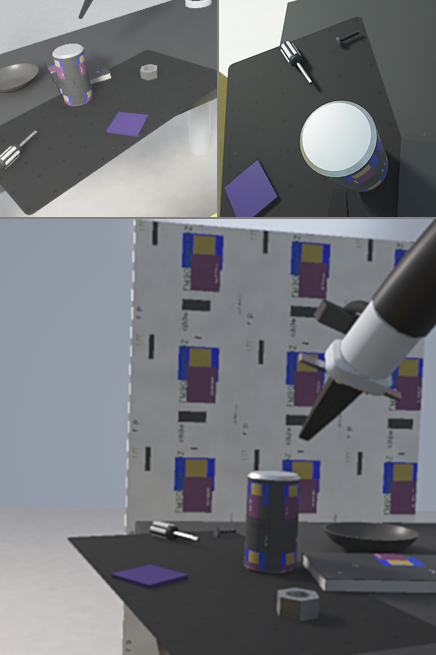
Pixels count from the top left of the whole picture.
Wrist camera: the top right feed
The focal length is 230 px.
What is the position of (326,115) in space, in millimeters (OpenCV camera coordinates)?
(-1, 6, 200)

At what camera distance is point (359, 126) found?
0.187 m

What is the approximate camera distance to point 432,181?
0.823ft

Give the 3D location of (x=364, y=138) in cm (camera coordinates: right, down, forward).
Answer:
(2.9, 2.3, 18.2)

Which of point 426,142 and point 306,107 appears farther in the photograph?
point 306,107

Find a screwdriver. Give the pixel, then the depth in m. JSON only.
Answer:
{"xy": [294, 58], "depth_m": 0.376}

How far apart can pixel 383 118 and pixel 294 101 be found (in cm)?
14.1

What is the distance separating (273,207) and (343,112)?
0.624 ft

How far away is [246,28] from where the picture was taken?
1.560 metres

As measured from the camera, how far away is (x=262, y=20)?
1.545 meters

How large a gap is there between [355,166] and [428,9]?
30.1 centimetres

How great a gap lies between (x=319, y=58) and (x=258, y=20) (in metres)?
1.359

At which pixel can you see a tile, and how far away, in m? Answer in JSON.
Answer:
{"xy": [251, 191], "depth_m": 0.320}

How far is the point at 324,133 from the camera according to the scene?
194mm

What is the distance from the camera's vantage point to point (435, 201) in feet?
0.797

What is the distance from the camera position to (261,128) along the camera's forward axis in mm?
366

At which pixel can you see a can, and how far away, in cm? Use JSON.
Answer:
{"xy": [344, 146], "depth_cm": 18.4}

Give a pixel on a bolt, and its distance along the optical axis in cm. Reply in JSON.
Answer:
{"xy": [346, 37], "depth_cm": 37.7}

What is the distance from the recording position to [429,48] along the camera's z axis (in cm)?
33.4
